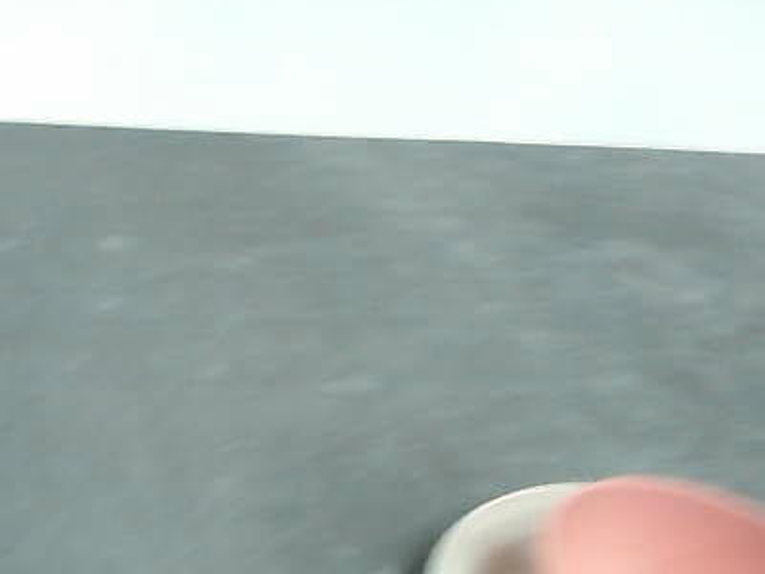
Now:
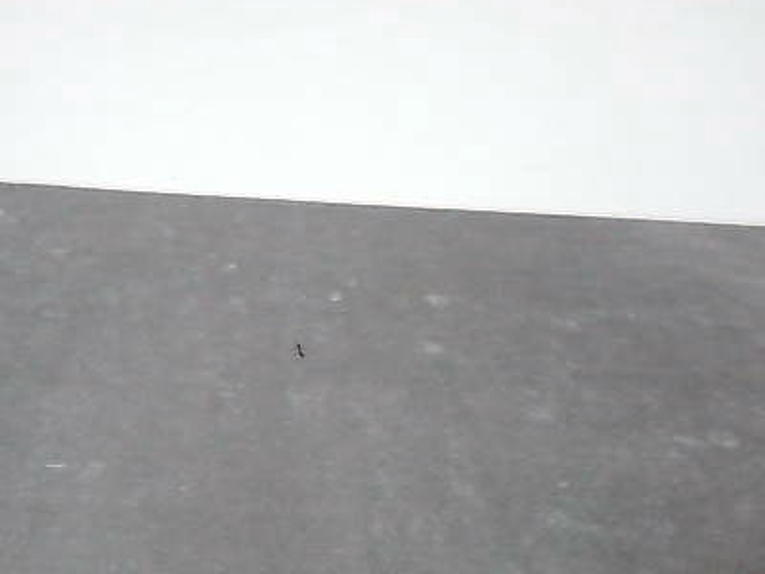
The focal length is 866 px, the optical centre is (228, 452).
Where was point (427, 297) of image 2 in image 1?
[104, 240]
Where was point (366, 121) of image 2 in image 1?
[27, 33]
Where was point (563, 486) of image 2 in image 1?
[230, 449]
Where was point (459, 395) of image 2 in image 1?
[137, 356]
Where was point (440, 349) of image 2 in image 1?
[118, 302]
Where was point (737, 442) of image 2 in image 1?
[375, 383]
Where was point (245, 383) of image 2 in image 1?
out of view
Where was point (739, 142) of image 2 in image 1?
[385, 64]
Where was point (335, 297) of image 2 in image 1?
[7, 245]
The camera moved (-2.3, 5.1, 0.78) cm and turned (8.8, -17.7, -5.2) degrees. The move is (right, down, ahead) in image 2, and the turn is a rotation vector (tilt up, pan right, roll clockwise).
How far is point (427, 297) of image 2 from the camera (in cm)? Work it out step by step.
Same point in image 1: (104, 240)
Lens distortion: small
Without the rotation = (104, 240) rotated by (-8.8, 17.7, 5.2) degrees = (387, 379)
Parallax in y = 379 - 297 = 82 px
Pixels from centre = 379 - 452 = -73 px
Depth = (focal length × move down - pixels from centre × move ahead) / parallax = (866 × 5.1 - (-73) × 0.78) / 82 = (4416.6 - (-56.94)) / 82 = 4473.54 / 82 = 54.6 cm
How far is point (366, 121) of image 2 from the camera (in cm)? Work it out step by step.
Same point in image 1: (27, 33)
Lens distortion: small
Without the rotation = (27, 33) rotated by (-8.8, 17.7, 5.2) degrees = (332, 189)
Parallax in y = 189 - 121 = 68 px
Pixels from centre = 189 - 452 = -263 px
Depth = (focal length × move down - pixels from centre × move ahead) / parallax = (866 × 5.1 - (-263) × 0.78) / 68 = (4416.6 - (-205.14)) / 68 = 4621.74 / 68 = 68.0 cm
